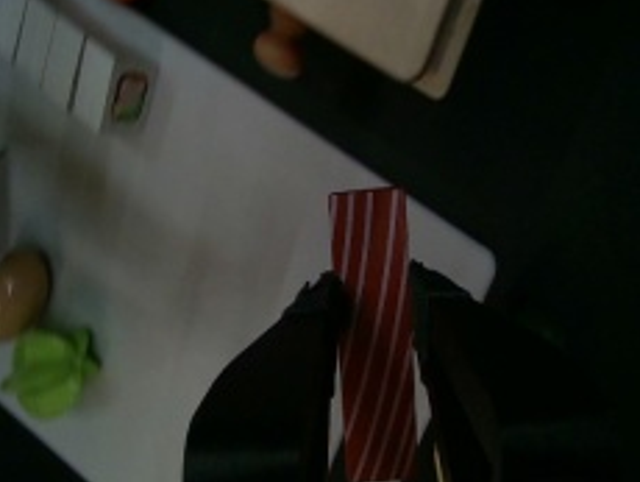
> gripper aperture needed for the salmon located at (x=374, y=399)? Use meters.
0.019 m
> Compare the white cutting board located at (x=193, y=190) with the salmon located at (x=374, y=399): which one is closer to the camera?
the salmon
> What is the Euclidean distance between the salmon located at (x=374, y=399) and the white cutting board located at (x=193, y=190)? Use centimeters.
18.4 cm
